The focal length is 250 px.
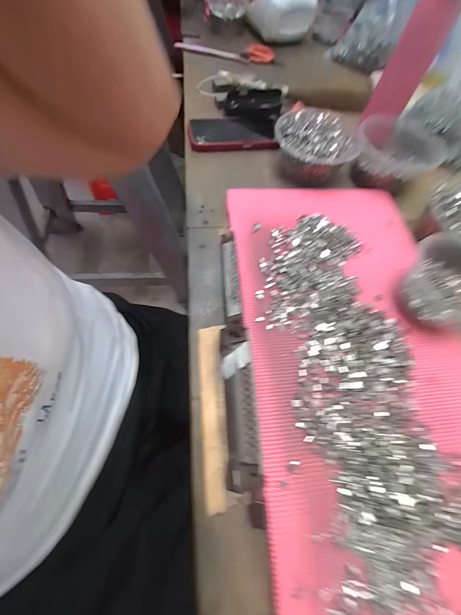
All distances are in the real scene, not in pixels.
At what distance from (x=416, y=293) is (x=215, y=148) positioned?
0.392 m

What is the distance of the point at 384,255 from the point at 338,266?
78 millimetres

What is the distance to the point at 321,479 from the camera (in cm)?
22.8

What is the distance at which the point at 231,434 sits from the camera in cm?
23.9

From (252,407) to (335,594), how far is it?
5.91 inches

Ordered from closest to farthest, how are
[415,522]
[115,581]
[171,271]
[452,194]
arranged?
1. [415,522]
2. [115,581]
3. [452,194]
4. [171,271]

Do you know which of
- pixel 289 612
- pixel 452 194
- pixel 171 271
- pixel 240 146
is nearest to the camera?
pixel 289 612

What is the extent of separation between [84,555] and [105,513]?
3.8 cm

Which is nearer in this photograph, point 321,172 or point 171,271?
point 321,172

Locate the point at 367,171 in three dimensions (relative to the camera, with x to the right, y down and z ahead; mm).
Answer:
(229, -226, 412)

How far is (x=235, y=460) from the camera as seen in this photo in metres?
0.226

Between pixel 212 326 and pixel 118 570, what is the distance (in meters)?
0.288

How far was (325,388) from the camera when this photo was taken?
26.3cm

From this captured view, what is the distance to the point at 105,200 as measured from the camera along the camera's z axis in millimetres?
1044

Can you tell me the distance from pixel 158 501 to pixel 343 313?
1.059ft

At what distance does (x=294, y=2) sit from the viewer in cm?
62.4

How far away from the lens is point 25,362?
0.603 ft

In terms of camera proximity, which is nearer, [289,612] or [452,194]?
[289,612]

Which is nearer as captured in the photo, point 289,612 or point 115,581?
point 289,612

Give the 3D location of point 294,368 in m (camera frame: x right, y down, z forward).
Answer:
(0.071, 0.067, 0.270)

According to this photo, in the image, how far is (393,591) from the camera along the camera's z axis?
196 millimetres

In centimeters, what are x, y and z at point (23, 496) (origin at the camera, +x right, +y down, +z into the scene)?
(-19.5, 17.8, 23.3)

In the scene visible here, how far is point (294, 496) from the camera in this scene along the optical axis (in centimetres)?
22.1
